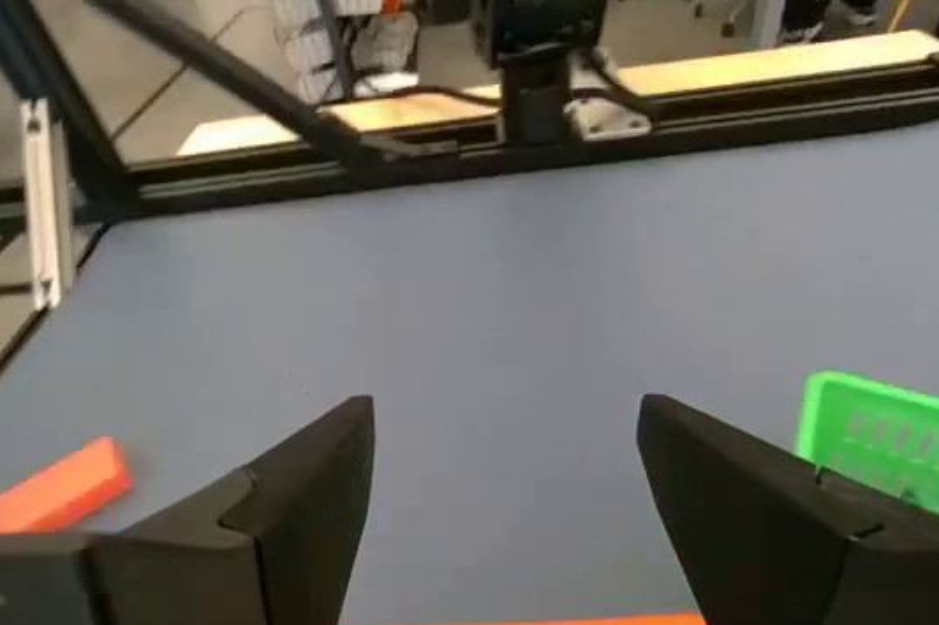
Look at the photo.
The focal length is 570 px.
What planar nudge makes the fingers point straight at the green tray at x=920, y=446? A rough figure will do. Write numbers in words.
one hundred fifty-one millimetres to the right, then fifty-four millimetres down
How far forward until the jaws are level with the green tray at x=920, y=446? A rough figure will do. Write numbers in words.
seventy-one millimetres
